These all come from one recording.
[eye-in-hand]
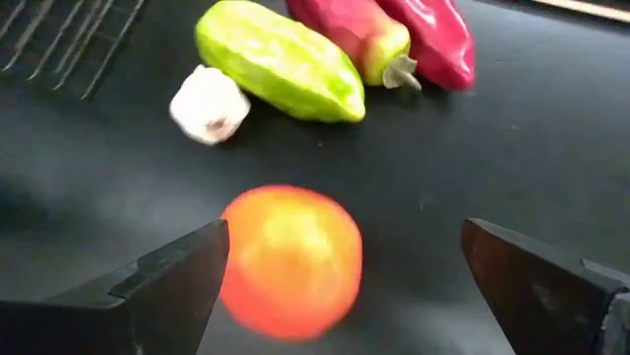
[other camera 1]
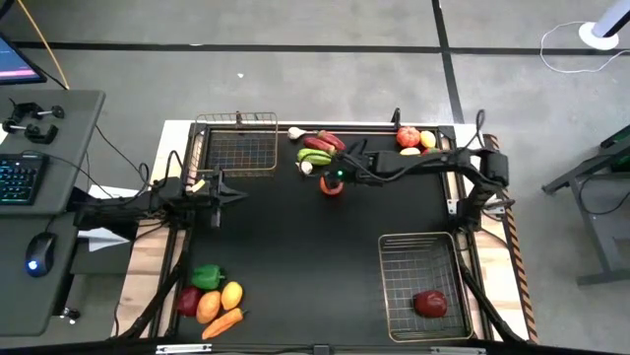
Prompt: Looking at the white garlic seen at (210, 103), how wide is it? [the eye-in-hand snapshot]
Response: About 4.2 cm.

